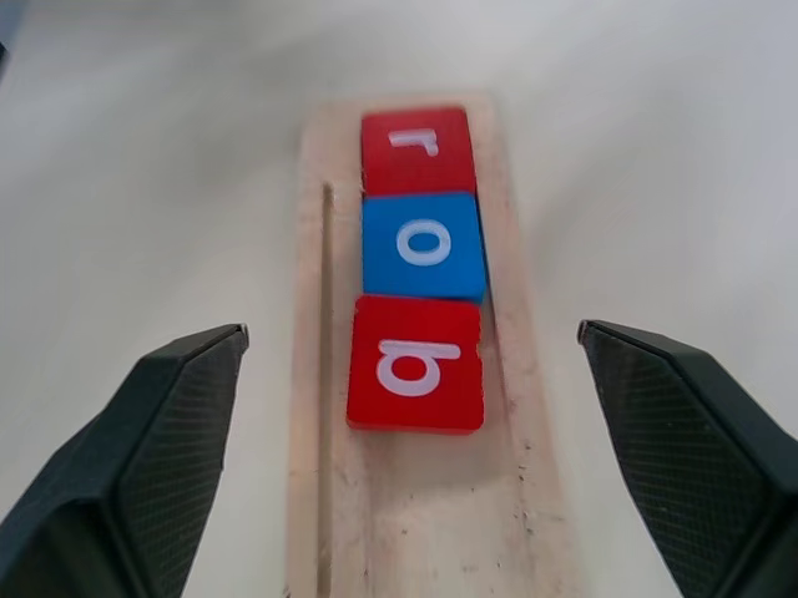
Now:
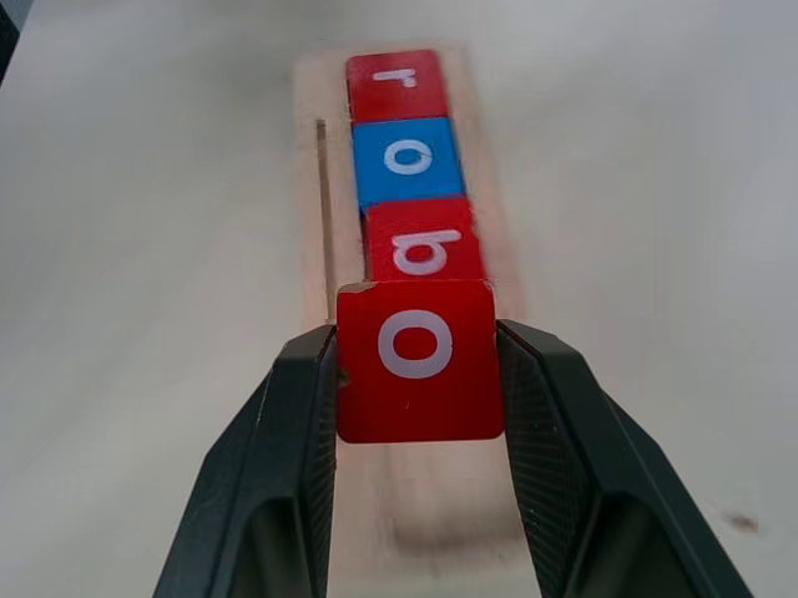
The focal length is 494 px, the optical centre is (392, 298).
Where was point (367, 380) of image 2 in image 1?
moved
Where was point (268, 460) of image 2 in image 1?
on the gripper
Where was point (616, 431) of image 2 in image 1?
on the gripper
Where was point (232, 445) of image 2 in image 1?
on the gripper
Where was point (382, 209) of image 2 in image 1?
moved
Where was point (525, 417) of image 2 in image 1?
on the gripper
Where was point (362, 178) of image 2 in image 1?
moved
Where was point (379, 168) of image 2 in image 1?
moved
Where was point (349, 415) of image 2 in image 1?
on the gripper
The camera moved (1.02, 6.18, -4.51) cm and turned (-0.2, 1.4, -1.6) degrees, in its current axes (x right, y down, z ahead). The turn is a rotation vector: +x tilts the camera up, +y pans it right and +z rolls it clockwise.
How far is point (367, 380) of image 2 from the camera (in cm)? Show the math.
In image 1: it moved, so can't triangulate
Estimated depth ≈ 9.5 cm
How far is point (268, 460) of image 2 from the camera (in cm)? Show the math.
In image 1: it moves with the camera, so can't triangulate
Estimated depth ≈ 6.2 cm
